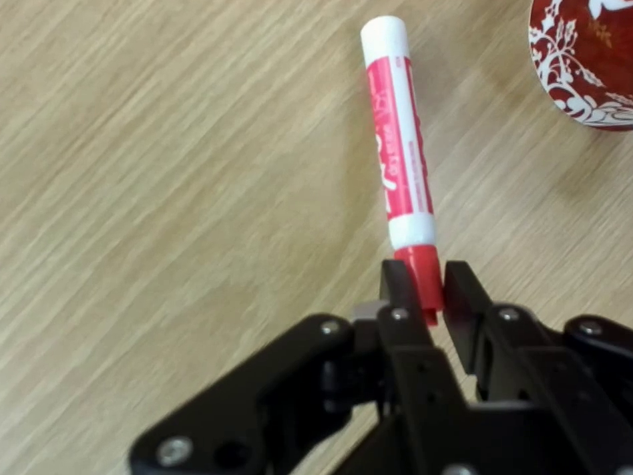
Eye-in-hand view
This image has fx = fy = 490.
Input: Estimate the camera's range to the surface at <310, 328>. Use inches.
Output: 4.7 inches
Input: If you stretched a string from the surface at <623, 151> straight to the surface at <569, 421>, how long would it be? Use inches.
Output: 7.7 inches
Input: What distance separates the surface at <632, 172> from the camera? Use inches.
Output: 9.1 inches
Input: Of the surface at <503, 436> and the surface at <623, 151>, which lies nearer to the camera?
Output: the surface at <503, 436>
